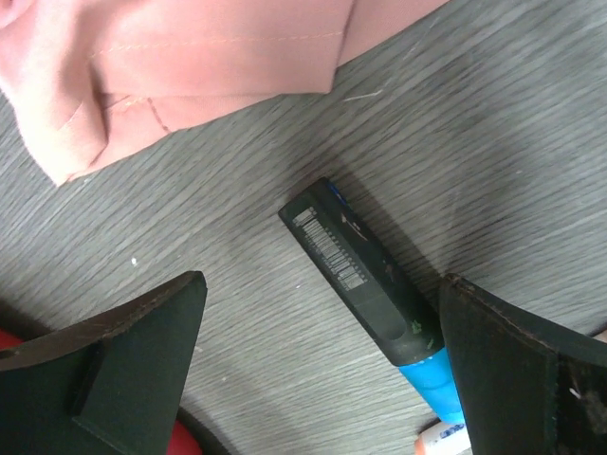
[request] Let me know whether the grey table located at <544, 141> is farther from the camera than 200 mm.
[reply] Nope.
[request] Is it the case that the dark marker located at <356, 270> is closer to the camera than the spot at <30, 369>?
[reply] Nope.
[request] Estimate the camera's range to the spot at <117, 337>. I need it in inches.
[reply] The camera is separated from the spot at <117, 337> by 3.6 in.
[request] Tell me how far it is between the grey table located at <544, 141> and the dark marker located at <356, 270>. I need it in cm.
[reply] distance from the grey table located at <544, 141> to the dark marker located at <356, 270> is roughly 7.0 cm
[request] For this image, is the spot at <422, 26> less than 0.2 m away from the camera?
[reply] Yep.
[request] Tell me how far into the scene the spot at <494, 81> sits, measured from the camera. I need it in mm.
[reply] The range from the camera to the spot at <494, 81> is 117 mm.
